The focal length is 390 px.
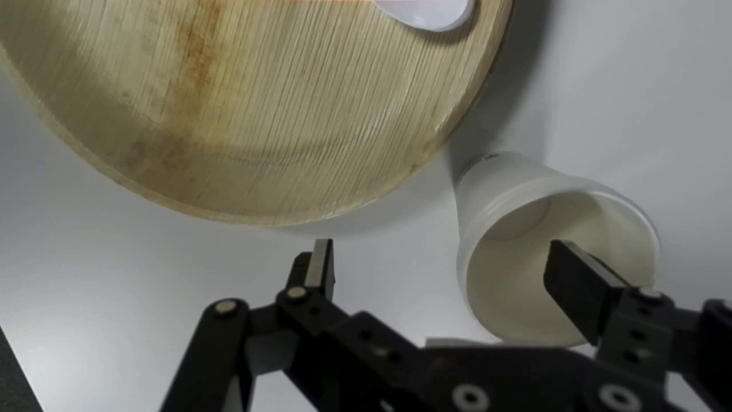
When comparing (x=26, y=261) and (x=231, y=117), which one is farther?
(x=26, y=261)

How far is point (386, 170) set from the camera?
210 millimetres

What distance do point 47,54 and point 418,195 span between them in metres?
0.219

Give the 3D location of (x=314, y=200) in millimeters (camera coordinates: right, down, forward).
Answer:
(-25, -3, 217)

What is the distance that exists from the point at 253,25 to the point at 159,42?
52 mm

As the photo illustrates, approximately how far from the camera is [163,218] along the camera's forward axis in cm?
28.0

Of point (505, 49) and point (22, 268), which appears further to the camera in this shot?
point (22, 268)

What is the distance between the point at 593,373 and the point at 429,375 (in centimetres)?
3.1

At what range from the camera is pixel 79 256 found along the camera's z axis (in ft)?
0.979

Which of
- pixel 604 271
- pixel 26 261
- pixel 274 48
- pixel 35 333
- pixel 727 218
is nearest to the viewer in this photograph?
pixel 604 271

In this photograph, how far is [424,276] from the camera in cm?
28.3

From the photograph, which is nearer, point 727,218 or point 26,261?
point 727,218

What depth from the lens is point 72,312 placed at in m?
0.321

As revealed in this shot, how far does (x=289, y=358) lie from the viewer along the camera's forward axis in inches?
4.43

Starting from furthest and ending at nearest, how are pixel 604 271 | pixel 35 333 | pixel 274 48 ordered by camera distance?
1. pixel 35 333
2. pixel 274 48
3. pixel 604 271

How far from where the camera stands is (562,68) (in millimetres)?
223

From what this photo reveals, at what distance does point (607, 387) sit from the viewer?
0.071 metres

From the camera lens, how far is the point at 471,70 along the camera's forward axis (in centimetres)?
18.9

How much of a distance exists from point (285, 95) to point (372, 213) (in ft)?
0.317

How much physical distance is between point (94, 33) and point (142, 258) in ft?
0.523

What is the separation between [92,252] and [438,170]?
263mm

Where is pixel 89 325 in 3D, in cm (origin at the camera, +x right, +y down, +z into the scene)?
(-22.5, 10.0, 32.6)

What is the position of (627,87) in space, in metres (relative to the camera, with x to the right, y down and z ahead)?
(0.153, -0.068, 0.225)
